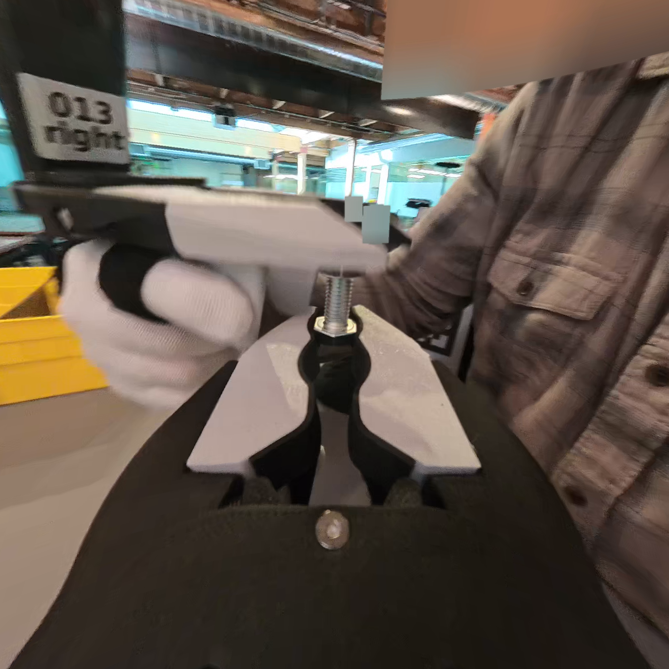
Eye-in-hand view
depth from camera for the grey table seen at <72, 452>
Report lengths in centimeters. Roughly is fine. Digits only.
26
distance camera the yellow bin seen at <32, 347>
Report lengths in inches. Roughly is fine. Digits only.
11
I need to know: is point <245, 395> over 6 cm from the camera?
Yes
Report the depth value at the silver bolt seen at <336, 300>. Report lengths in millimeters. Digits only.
103
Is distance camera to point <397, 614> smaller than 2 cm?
No
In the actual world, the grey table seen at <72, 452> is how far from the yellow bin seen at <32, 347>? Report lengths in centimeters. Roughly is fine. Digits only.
12
